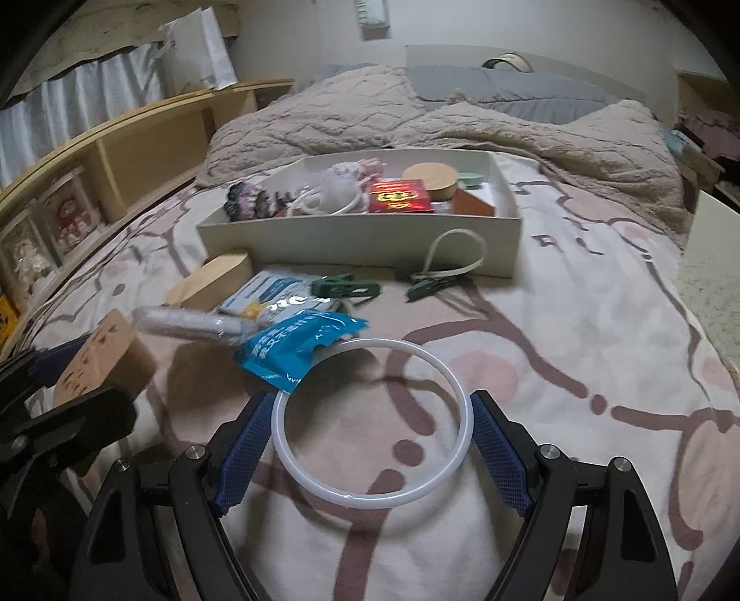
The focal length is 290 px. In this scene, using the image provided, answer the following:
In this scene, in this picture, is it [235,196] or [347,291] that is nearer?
[347,291]

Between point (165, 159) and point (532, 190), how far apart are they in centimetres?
118.3

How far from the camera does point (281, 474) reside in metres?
0.108

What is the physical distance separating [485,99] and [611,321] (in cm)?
86.7

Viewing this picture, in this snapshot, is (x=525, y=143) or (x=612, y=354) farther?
(x=525, y=143)

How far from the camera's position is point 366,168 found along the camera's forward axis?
1.155 feet

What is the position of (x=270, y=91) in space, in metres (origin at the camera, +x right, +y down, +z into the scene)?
(-0.515, -1.144, 1.035)

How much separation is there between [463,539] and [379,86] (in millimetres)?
947

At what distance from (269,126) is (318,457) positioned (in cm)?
75.3

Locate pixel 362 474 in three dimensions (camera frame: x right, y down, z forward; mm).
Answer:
(-4, 66, 108)

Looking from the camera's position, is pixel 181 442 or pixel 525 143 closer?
pixel 181 442

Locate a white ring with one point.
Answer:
(296, 458)

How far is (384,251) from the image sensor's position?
216mm

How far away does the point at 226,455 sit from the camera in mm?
62

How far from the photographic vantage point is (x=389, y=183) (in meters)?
0.268

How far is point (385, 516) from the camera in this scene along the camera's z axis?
0.092 metres

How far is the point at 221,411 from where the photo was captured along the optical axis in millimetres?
137

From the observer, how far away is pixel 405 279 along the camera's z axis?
0.210m
